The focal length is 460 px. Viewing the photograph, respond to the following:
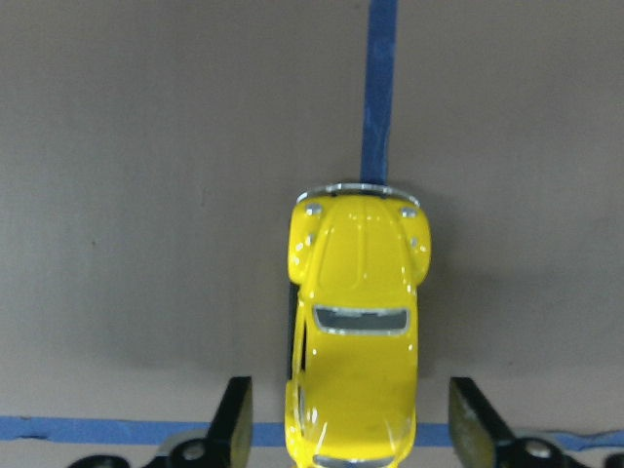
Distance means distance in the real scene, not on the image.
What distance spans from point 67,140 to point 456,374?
0.171m

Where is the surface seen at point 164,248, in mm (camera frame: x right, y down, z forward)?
(-58, 6, 170)

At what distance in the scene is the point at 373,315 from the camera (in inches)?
5.68

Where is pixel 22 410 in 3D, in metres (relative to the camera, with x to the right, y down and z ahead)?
(-0.119, 0.072, 0.182)

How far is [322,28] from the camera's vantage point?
155 millimetres

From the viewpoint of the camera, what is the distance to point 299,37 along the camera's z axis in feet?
0.510

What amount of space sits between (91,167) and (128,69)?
0.121 feet

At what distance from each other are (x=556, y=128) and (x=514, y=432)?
105 mm

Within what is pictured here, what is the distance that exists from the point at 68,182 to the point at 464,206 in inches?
5.69

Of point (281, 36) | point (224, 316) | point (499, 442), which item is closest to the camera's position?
point (499, 442)

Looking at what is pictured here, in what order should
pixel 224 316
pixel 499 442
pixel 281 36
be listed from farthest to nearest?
1. pixel 224 316
2. pixel 281 36
3. pixel 499 442

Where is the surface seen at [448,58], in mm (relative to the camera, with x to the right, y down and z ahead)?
(44, -60, 157)

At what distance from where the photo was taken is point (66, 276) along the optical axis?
172mm

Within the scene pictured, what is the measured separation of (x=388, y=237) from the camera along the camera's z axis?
0.484 ft

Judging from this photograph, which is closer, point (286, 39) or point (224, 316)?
point (286, 39)

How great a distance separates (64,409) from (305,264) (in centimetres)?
12.0

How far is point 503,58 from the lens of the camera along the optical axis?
15.7 centimetres

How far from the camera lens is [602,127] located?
0.533 ft

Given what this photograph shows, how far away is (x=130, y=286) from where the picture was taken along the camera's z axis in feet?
0.568

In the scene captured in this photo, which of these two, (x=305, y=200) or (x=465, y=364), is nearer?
(x=305, y=200)

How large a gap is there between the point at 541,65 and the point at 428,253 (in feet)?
0.252

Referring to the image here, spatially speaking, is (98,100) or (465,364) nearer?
(98,100)

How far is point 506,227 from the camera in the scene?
6.70 inches
